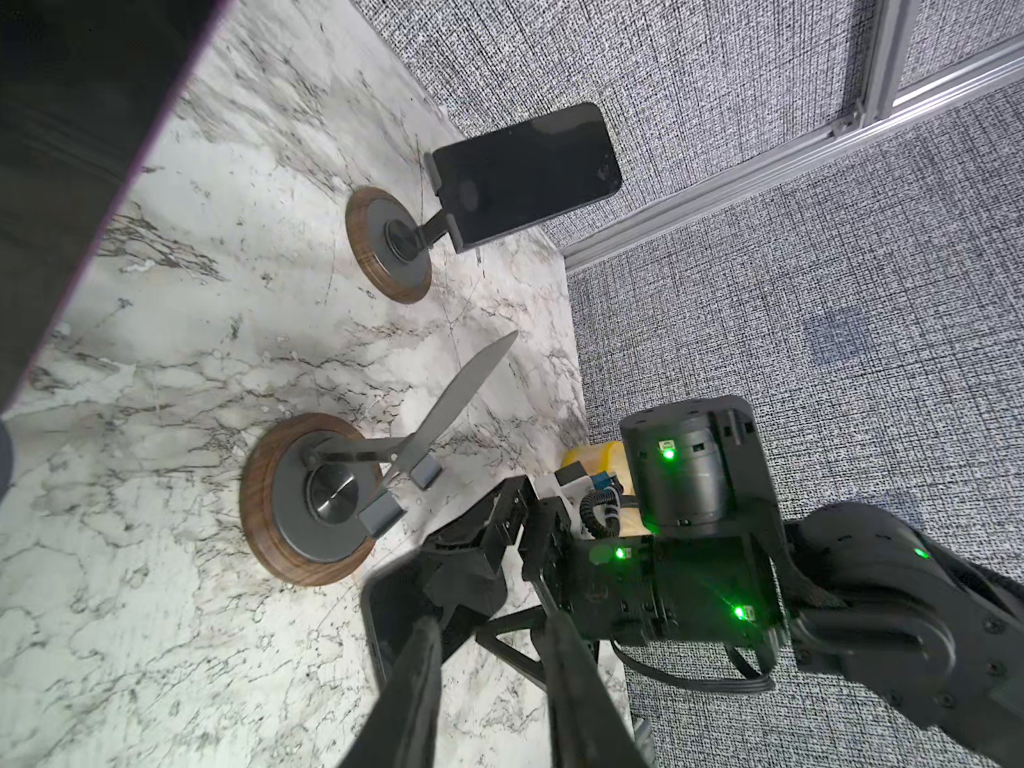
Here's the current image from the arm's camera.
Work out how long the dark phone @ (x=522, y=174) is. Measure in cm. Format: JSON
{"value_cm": 14.3}
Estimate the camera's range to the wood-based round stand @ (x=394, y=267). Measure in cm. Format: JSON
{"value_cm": 34.5}
